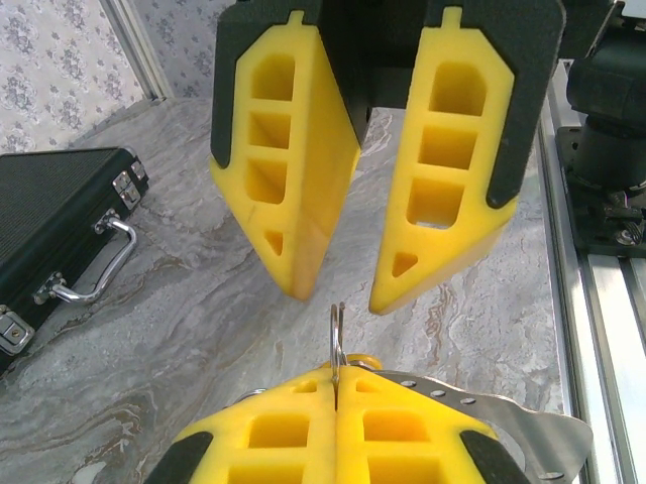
### How far should you strafe to line up with the black case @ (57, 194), in cm?
left: 29.1

### Robot self-check: advance 60 centimeters in gripper direction; still short of the black case? Write 1 for yes and 0 for no.
0

